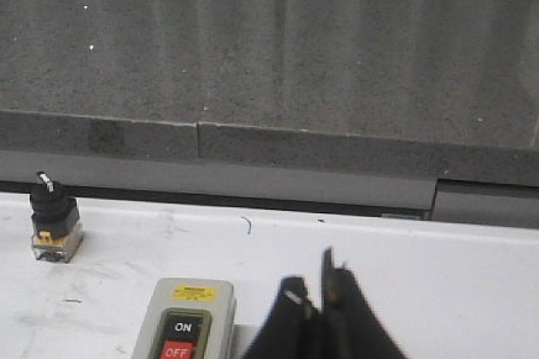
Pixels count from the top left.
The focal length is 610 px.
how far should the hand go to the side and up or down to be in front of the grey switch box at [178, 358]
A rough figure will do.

That's 83 millimeters to the left and 177 millimeters down.

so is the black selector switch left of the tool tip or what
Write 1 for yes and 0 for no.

1

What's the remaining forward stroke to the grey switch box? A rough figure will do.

Close to 207 millimeters.

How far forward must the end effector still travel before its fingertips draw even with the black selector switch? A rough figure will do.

Approx. 343 millimeters.

